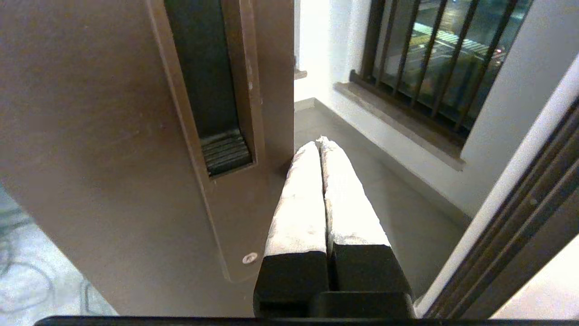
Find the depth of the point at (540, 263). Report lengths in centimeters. approx. 63.2cm
